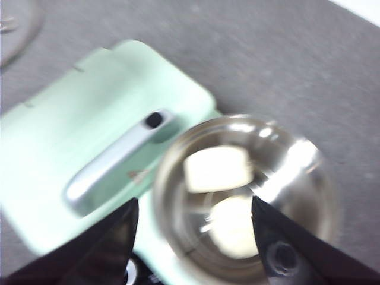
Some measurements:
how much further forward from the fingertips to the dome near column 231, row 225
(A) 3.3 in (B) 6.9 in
(A) 3.3 in
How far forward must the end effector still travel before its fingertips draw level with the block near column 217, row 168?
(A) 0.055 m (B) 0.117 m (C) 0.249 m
(B) 0.117 m
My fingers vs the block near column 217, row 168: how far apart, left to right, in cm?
Right: 2.0 cm
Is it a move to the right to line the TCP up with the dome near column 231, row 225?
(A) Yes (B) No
(A) Yes
